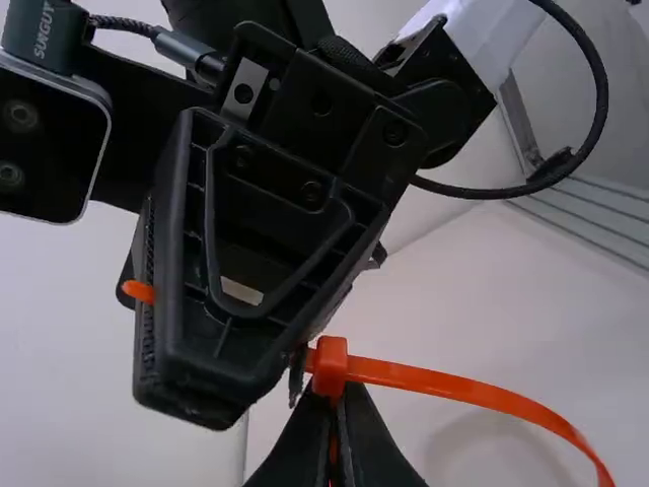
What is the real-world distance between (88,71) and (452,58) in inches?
6.69

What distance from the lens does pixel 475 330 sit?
0.623 metres

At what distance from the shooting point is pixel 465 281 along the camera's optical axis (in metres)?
0.733

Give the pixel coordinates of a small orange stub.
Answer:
(137,292)

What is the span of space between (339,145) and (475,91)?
12.6 centimetres

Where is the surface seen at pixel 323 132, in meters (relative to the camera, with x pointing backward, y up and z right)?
(-0.127, 0.037, -0.003)

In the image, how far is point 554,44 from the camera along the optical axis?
79.9cm

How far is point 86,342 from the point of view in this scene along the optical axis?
52.3 centimetres

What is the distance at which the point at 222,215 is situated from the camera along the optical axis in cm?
10.6

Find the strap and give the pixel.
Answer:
[477, 394]

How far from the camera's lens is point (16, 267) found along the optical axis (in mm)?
492

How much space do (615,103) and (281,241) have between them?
1.092 meters

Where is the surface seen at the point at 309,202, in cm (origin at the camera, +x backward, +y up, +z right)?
(-11.0, 1.2, -0.7)

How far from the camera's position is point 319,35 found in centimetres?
19.4

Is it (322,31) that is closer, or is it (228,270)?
(228,270)

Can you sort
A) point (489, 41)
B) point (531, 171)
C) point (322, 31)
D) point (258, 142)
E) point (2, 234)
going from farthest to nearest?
point (531, 171) → point (2, 234) → point (489, 41) → point (322, 31) → point (258, 142)

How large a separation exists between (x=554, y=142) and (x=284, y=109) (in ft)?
3.041

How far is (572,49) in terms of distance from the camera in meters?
0.812

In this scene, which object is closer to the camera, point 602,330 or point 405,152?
point 405,152
